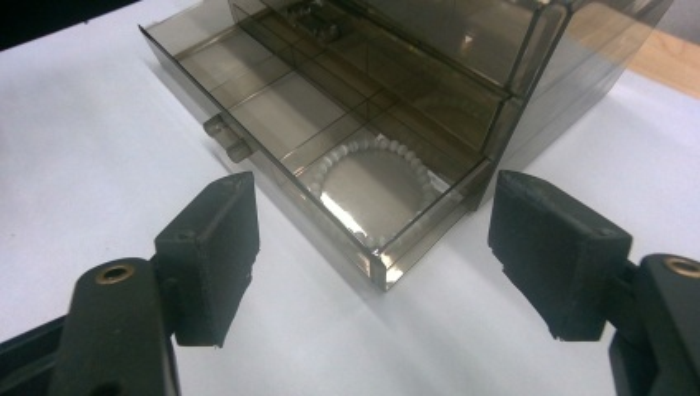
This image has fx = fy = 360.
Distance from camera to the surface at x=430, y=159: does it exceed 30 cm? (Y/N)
N
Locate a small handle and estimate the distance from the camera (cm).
x=227, y=141, 19.3 cm
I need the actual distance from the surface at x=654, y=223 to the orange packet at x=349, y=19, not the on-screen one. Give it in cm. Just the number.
Not in frame
